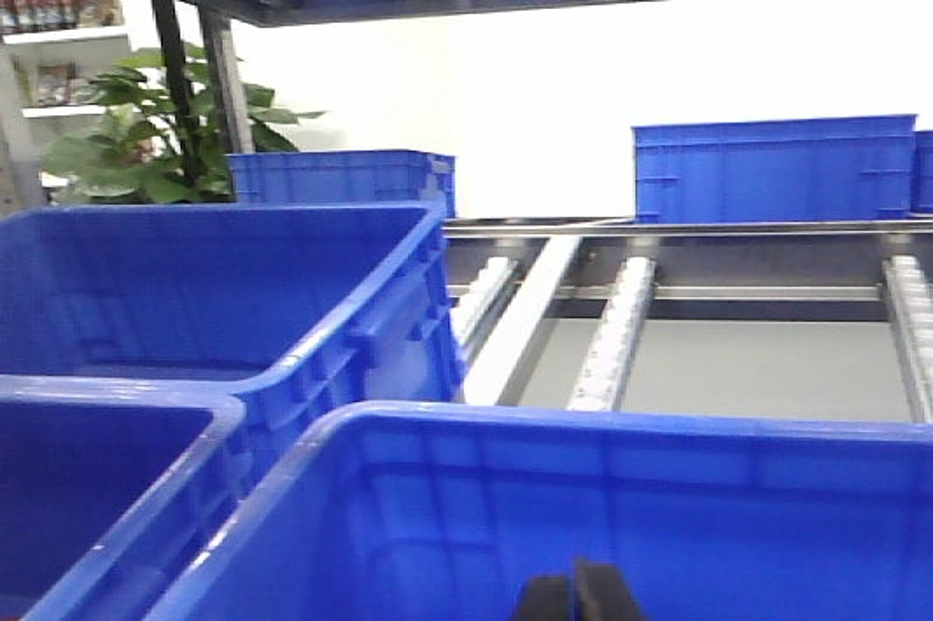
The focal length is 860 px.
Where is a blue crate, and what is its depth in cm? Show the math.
Location: (792, 170)
Endpoints: (638, 177), (910, 166)
Size in pixels = √((910 − 638)² + (177 − 166)²) = 272 px
True size ≈ 41.1 cm
Depth = focal length × true size ÷ size in pixels = 860 × 41.1 ÷ 272 = 129.9 cm
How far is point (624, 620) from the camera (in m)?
0.098
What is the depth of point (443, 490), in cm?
44.5
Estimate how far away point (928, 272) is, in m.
0.993
